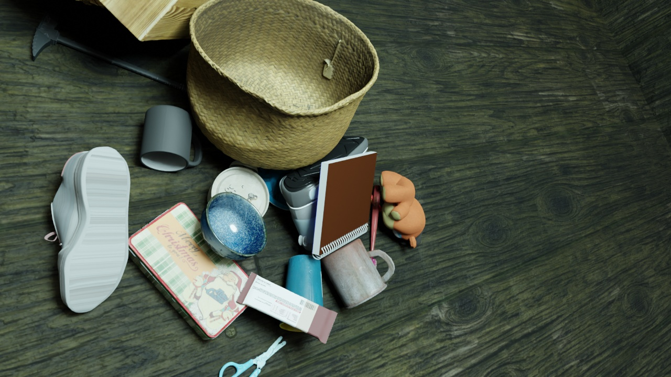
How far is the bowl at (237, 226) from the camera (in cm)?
77.0
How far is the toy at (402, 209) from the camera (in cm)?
101.4
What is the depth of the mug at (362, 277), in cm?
90.3
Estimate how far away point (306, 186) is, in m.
0.900
